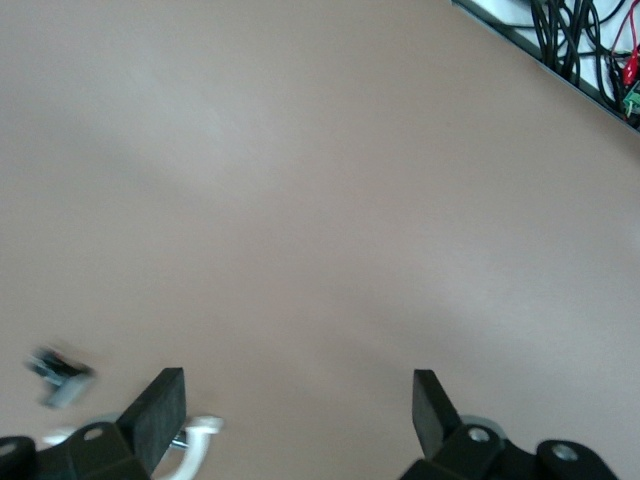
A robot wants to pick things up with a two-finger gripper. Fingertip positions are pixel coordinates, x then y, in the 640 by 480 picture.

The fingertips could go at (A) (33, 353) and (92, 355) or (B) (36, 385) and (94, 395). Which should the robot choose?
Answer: B

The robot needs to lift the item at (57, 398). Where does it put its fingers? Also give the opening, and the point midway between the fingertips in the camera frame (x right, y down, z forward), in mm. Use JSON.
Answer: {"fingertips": [[23, 359], [86, 387]], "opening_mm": 82, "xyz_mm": [-326, 157, 466]}

